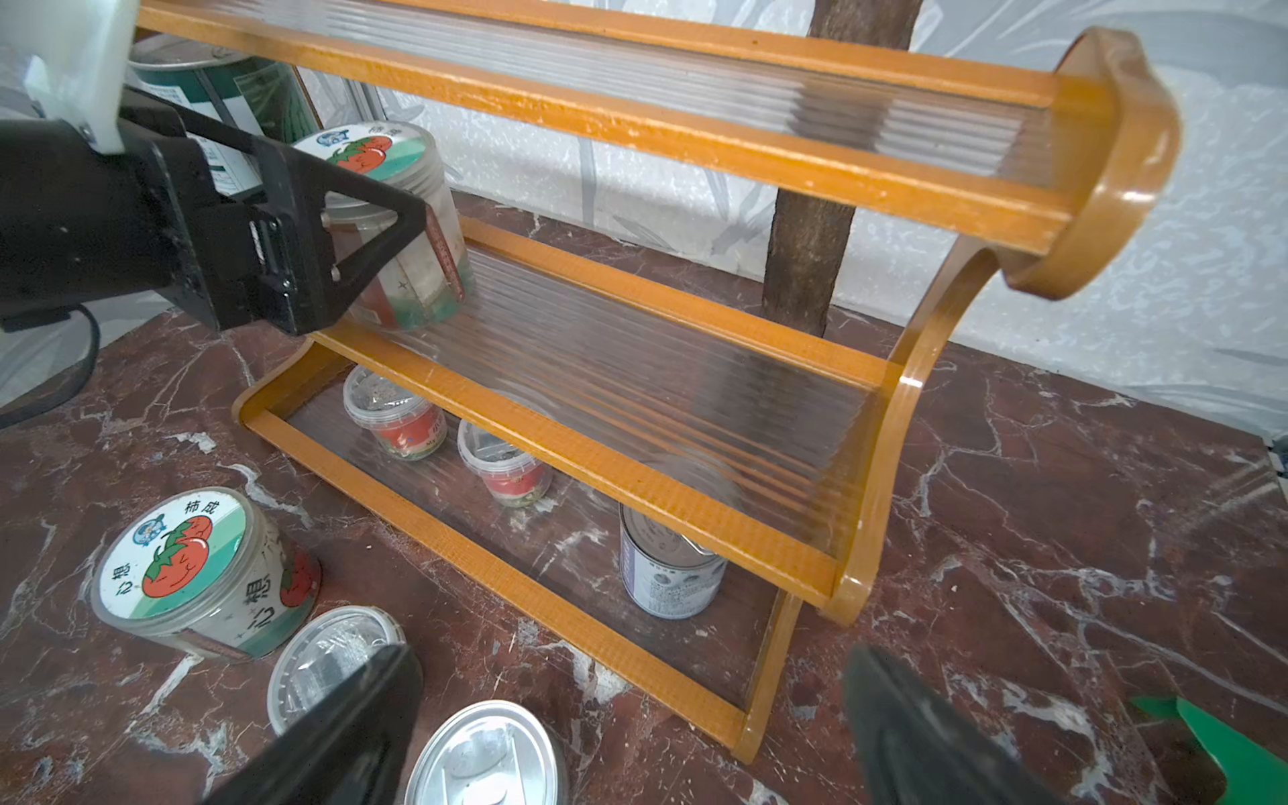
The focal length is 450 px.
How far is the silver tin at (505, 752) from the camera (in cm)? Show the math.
Real span ≈ 7.1 cm
Opposite edges: (422, 752), (559, 752)
Span in pixels = 559 − 422 = 137 px
Depth = focal length × real span / span in pixels = 450 × 7.1 / 137 = 23.3 cm
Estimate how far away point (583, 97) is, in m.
0.149
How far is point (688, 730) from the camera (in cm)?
29.1
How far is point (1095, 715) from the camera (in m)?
0.295
